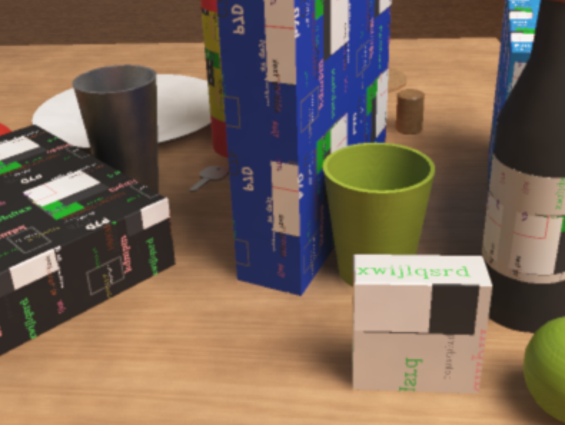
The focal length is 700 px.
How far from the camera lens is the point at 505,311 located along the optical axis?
0.474m

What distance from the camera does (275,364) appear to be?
455 millimetres

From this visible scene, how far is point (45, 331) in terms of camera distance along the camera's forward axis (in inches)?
19.09

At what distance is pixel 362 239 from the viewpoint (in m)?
0.488

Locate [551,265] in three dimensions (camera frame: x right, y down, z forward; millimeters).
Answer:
(167, 32, 447)

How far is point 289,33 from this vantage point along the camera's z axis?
0.415 meters

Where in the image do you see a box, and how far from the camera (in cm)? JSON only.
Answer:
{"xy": [17, 235], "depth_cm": 48.2}

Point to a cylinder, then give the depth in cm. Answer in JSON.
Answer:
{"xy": [409, 110], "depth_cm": 73.2}

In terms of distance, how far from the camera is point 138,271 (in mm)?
526

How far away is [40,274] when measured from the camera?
0.466 meters

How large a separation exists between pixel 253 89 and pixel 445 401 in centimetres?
22.1

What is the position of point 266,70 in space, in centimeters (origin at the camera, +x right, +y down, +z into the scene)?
(-1.0, -8.8, 43.4)

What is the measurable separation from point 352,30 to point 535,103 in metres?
0.157

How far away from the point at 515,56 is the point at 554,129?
75 mm

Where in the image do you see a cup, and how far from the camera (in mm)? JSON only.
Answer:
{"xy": [376, 211], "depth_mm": 470}

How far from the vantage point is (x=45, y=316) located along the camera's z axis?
1.577ft
